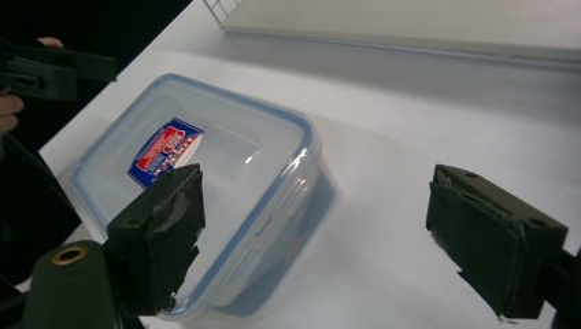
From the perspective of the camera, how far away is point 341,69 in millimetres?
277

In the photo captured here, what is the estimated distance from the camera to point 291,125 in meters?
0.163

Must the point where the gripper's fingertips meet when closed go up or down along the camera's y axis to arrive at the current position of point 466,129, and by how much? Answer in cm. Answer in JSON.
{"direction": "up", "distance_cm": 2.9}

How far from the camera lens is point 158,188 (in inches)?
3.18

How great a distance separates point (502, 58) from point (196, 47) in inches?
14.59

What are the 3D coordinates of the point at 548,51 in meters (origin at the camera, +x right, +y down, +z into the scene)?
(0.162, -0.071, 0.186)

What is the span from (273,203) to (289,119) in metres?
0.048

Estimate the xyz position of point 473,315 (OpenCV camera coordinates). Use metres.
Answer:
(0.090, 0.074, 0.145)

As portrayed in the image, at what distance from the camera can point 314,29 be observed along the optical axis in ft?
0.992

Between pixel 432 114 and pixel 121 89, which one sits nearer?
pixel 432 114

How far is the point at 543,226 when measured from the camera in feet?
0.201

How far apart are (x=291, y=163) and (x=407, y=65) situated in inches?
6.19

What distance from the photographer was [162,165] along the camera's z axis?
0.195 metres

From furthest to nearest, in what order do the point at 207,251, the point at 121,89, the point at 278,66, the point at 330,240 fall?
1. the point at 121,89
2. the point at 278,66
3. the point at 330,240
4. the point at 207,251

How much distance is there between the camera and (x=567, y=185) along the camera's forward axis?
156 mm

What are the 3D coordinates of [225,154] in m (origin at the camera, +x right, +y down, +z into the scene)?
(-0.038, -0.006, 0.174)

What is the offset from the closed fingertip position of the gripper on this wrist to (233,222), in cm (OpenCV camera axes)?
(-3.7, 2.3, 3.7)

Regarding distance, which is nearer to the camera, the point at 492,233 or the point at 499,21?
the point at 492,233

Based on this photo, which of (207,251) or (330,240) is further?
(330,240)

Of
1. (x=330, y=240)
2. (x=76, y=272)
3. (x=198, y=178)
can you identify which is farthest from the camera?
(x=330, y=240)

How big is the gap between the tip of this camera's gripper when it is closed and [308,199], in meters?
0.107

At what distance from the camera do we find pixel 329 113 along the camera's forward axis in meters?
0.255

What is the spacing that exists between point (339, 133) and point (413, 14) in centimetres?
12.3

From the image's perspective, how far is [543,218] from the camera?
6.4cm

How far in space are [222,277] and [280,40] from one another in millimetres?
287

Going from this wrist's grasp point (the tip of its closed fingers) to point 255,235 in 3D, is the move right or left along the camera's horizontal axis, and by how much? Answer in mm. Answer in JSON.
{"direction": "left", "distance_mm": 26}

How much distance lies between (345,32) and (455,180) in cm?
23.2
